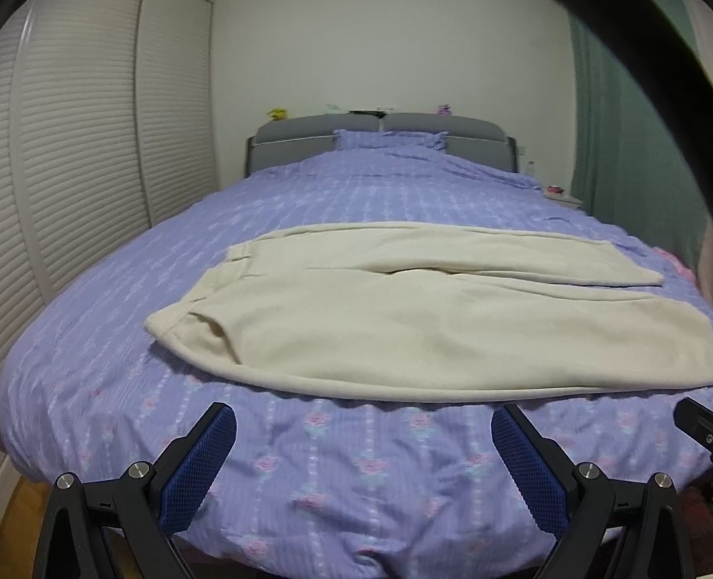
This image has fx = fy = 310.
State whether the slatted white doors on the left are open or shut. Shut
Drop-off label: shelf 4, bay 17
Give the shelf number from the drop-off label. Shelf 4
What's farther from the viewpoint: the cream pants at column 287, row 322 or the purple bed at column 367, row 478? The cream pants
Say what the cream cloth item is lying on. The cream cloth item is lying on the bed's purple flowered cover.
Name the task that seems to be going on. Folding a garment
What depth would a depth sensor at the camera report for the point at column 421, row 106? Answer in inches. 75.7 in
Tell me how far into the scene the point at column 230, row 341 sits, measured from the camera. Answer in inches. 12.1 in
